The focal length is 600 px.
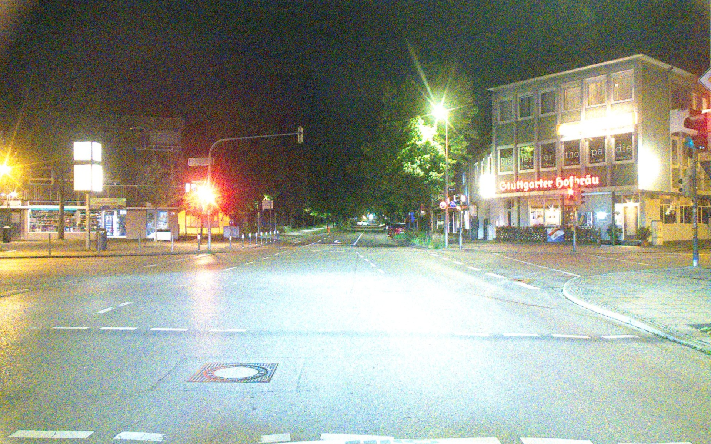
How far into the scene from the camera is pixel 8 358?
21.6 feet

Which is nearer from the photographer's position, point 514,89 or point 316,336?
point 316,336

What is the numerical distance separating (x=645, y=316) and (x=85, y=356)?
8.13 m

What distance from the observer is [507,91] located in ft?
132

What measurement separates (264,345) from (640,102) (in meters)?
31.8

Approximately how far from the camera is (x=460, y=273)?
61.5 ft

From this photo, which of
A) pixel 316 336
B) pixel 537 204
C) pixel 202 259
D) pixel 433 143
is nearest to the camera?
pixel 316 336

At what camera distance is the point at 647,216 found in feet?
116

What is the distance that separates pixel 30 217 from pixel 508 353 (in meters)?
51.5

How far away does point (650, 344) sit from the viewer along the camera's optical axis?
7764 millimetres

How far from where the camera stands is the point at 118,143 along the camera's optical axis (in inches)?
1739

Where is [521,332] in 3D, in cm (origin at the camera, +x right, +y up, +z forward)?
(229, -155, 856)

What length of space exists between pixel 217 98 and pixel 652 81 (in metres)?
41.0

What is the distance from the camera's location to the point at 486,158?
45637mm

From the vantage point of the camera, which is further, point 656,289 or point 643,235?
point 643,235

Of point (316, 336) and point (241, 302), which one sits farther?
point (241, 302)

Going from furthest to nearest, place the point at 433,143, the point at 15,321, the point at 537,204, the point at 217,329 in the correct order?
the point at 537,204 > the point at 433,143 > the point at 15,321 > the point at 217,329

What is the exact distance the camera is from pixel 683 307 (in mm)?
10304

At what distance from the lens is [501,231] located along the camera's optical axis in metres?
46.4

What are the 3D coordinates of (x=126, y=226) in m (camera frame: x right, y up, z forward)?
(-20.63, -0.72, 52.55)

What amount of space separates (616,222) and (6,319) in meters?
34.5

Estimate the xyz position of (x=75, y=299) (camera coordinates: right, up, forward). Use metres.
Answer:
(-5.70, -1.54, 11.92)

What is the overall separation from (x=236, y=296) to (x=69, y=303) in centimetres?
308
